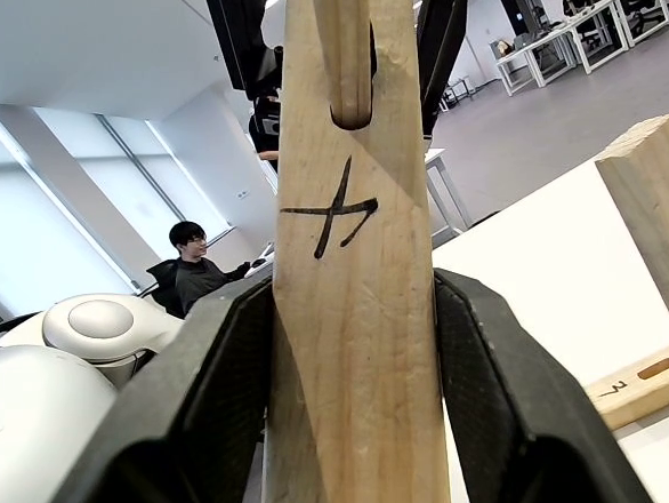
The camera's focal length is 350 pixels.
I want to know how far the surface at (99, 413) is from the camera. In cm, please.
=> Roughly 18.7 cm
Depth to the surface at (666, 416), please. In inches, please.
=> Roughly 9.9 in
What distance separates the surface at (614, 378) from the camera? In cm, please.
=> Roughly 28.3 cm
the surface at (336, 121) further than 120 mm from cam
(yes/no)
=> No
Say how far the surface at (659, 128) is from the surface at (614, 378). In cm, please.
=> Roughly 22.9 cm
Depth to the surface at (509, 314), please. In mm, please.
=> Roughly 67 mm
